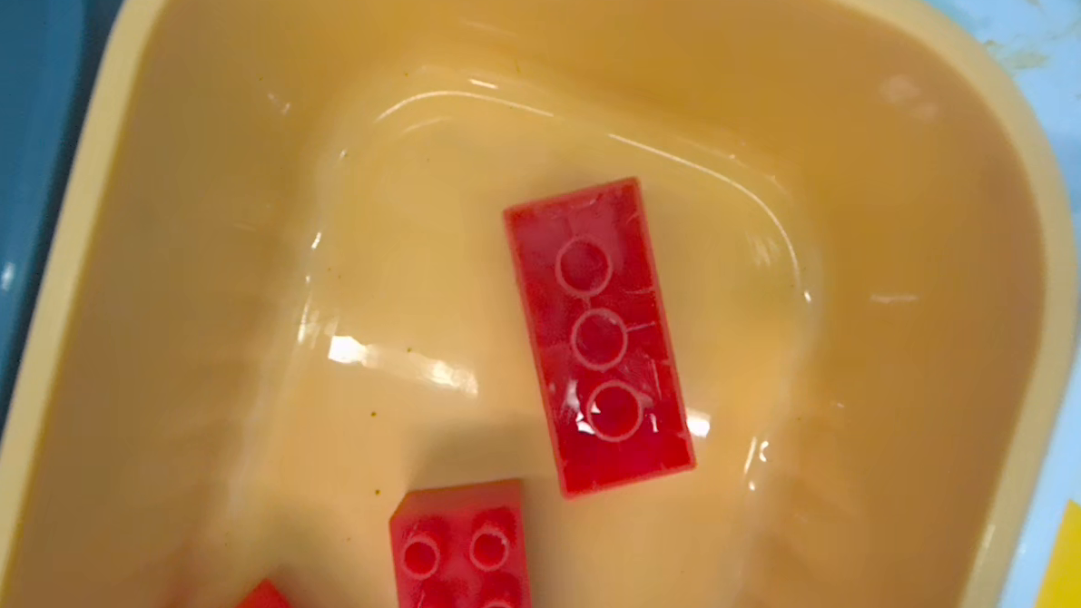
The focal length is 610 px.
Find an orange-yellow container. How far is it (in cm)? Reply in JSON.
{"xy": [430, 30], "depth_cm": 13.8}
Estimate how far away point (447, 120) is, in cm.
15.8
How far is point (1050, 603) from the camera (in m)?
0.134
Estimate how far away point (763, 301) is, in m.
0.161
